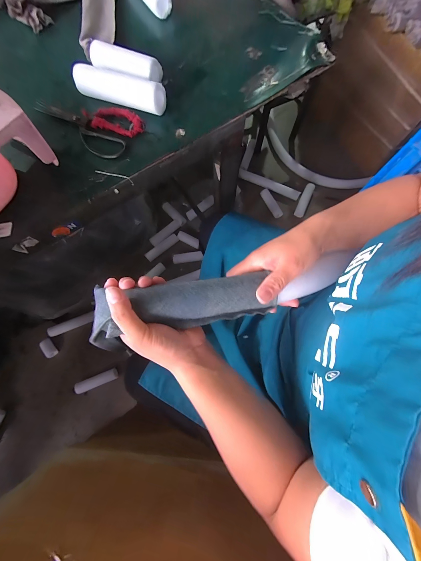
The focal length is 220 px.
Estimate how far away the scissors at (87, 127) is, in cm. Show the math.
Edge pixels: (36, 110), (138, 116)
True size across the view: about 18.5 cm
Size in the image = sqrt((138 - 36)^2 + (116 - 110)^2) = 102 px
Depth = focal length * true size / size in the image = 220 * 18.5 / 102 = 39.9 cm
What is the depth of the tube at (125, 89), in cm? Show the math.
Edge pixels: (72, 76), (166, 100)
True size across the view: about 17.8 cm
Size in the image = sqrt((166 - 72)^2 + (100 - 76)^2) = 97 px
Depth = focal length * true size / size in the image = 220 * 17.8 / 97 = 40.4 cm
